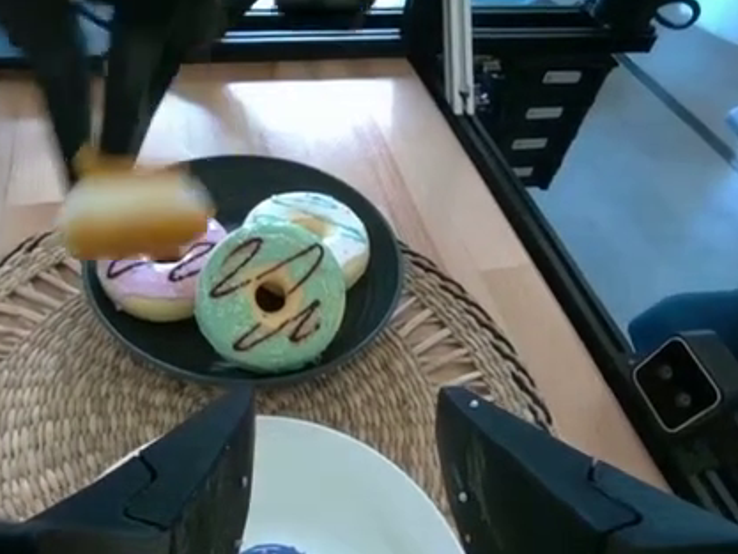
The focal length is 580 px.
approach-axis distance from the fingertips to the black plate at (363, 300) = 24 cm
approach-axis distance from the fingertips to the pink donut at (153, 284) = 21 cm
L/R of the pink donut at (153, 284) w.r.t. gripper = Left
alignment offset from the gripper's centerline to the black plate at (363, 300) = Right 3 cm, then down 6 cm
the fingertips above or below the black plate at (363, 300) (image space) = Below
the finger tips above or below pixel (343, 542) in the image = Above
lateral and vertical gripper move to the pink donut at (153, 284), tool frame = Left 9 cm, then down 4 cm
